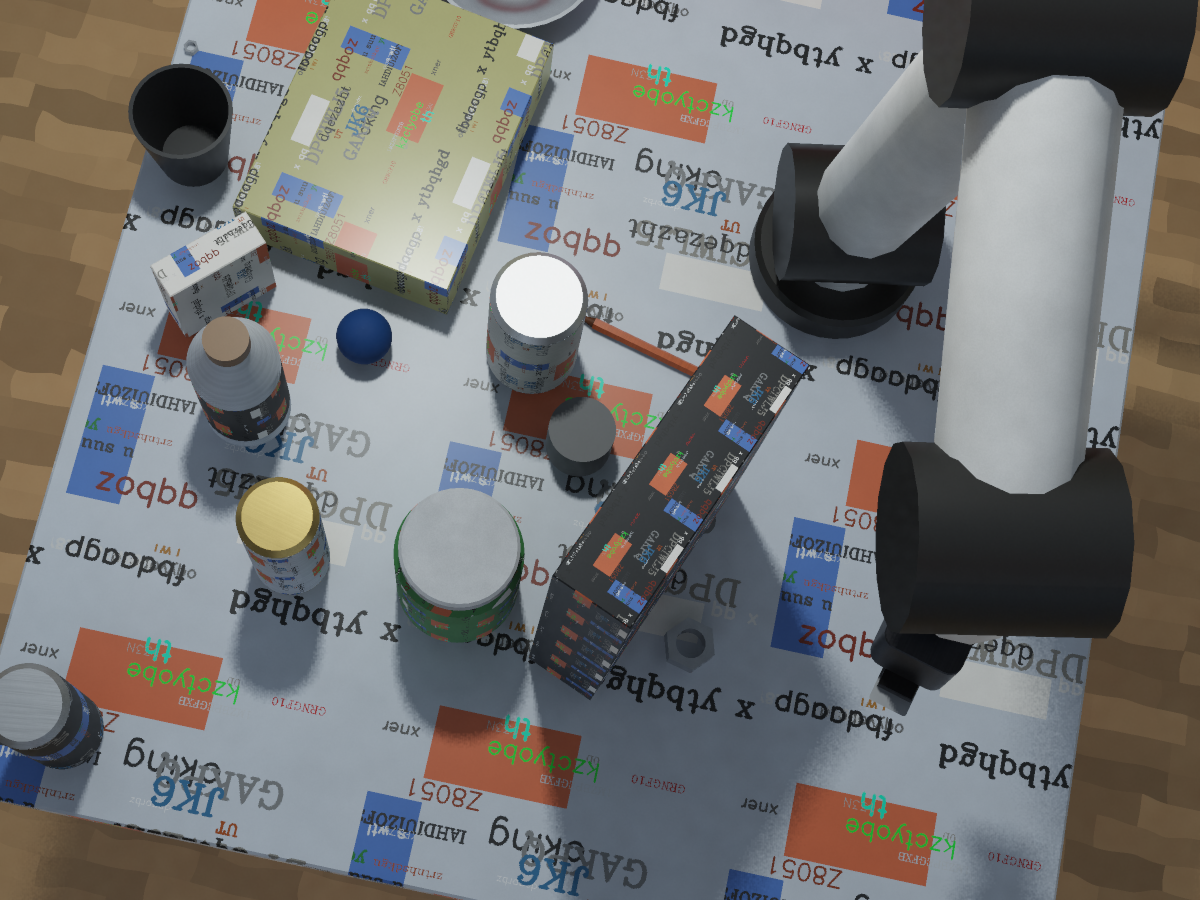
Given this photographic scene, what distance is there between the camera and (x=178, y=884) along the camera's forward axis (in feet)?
6.92

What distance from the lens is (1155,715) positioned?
2.24 meters

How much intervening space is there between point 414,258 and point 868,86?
0.39m

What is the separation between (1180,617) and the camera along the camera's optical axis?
227.6 centimetres

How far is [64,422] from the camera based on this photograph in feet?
7.32

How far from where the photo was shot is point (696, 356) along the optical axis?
1.43m

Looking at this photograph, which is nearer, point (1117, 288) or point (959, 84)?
point (959, 84)

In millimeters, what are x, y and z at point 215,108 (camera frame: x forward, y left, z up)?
(1410, 277, 246)

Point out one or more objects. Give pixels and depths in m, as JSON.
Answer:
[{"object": "jar", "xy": [458, 564], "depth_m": 1.250}, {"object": "cylinder", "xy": [580, 436], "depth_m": 1.365}]

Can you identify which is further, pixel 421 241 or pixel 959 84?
pixel 421 241

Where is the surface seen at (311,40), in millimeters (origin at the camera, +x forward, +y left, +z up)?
(1413, 209, 296)

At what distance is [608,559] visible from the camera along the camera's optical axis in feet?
3.55

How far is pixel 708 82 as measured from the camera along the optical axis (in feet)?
4.88

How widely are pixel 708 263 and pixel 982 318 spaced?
0.54 meters

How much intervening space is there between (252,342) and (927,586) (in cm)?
53.2

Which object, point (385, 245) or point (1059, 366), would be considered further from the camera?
point (385, 245)

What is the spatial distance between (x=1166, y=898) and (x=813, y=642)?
1010 mm

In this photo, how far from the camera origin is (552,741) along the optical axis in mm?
1351
